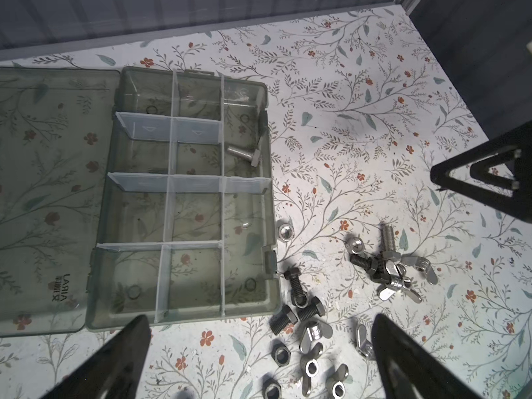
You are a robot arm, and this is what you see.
(1) Judging by the camera image, is 'the gripper is not to the right of the black screw at (316, 309)' false or true?
Solution: True
(2) Would pulling the grey-green organiser box at (177, 216) to the right bring it closer to the centre of the photo?
Solution: Yes
(3) Which half of the frame is the better place to drop a tool that must not touch the part of the grey-green organiser box at (177, 216), right or left?
Solution: Right
